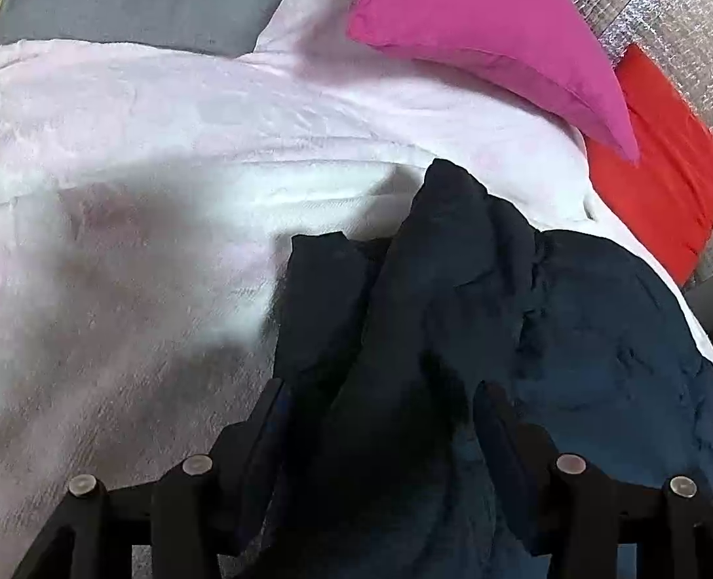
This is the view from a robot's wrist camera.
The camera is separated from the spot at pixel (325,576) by 9.1 centimetres.
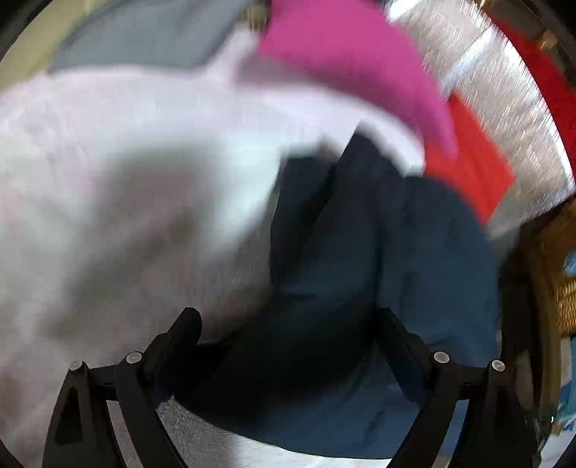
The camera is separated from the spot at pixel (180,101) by 18.3 centimetres.
